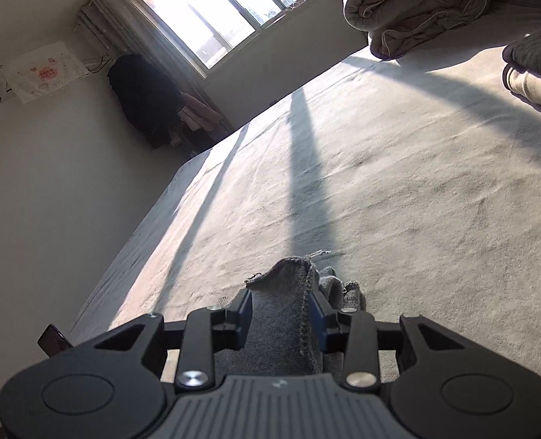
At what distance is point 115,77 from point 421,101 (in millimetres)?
2695

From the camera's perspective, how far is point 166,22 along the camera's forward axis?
85.59 inches

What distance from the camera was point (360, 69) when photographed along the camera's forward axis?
2.757ft

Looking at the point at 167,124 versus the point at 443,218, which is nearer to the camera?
the point at 443,218

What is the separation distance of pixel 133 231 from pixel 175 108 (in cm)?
111.9

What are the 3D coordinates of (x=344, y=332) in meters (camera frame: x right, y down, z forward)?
(0.025, 0.038, 0.089)

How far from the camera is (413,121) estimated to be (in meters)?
0.379

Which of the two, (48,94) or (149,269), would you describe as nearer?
(149,269)

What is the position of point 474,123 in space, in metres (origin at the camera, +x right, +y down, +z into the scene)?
(0.249, -0.120, 0.274)

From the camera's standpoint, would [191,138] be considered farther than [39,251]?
Yes

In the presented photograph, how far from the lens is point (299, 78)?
7.318ft

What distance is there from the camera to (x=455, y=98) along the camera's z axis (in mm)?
336

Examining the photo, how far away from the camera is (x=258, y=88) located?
2359 millimetres

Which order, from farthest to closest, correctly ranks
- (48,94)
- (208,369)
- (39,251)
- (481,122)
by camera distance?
(48,94) → (39,251) → (481,122) → (208,369)

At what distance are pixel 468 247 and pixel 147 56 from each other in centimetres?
285.9

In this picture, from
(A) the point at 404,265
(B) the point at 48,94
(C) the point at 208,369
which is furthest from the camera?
(B) the point at 48,94

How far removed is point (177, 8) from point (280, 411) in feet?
9.906

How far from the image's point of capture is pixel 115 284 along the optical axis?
36.05 inches

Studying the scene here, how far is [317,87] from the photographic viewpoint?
104.0 centimetres

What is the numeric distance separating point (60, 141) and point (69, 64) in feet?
2.614

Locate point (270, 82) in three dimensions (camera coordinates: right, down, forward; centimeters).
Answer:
(-0.9, -119.4, 230.7)

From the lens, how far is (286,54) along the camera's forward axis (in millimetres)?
2123

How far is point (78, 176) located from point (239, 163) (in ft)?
5.196
